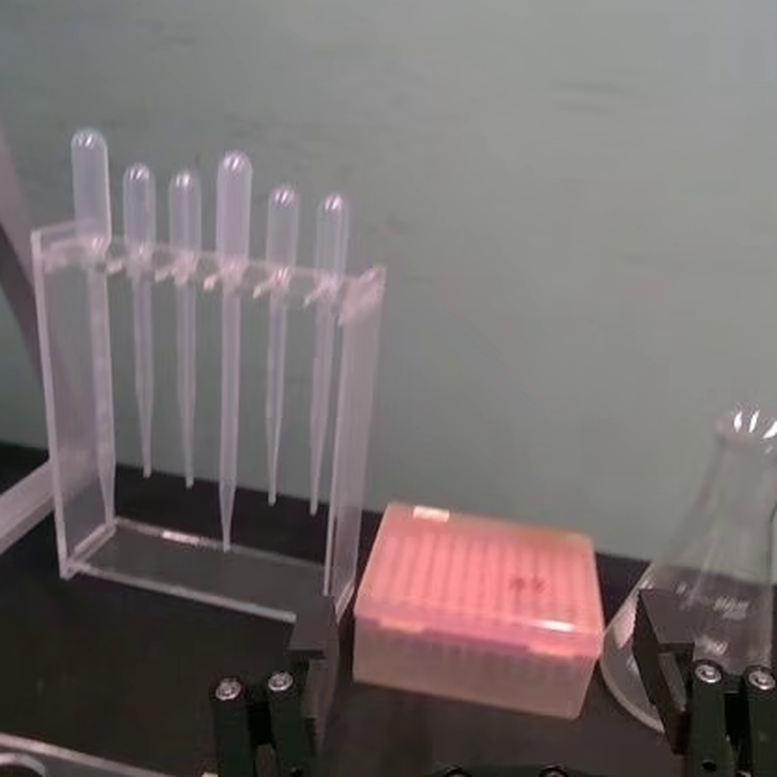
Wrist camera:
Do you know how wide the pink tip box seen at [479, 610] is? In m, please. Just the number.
0.114
